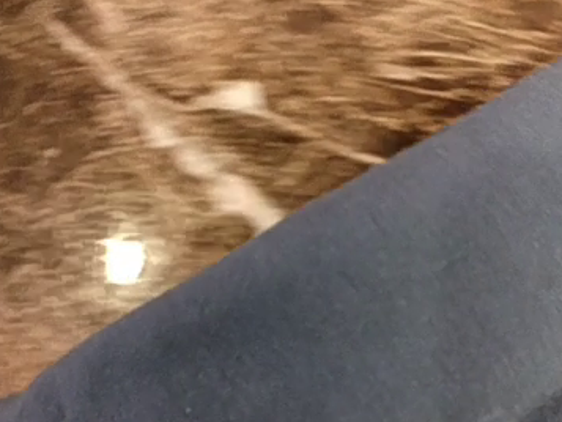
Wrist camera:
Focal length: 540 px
distance the surface at (438, 51) to the sheet at pixel (513, 296) = 49 mm
distance the surface at (233, 118) to the surface at (460, 111) = 43 mm
the surface at (482, 8) to the surface at (451, 236) straight line = 47 mm
the sheet at pixel (513, 296) depth estimate = 91 mm
the surface at (178, 24) → the surface at (326, 158) length = 41 mm
depth to the surface at (178, 24) = 104 mm
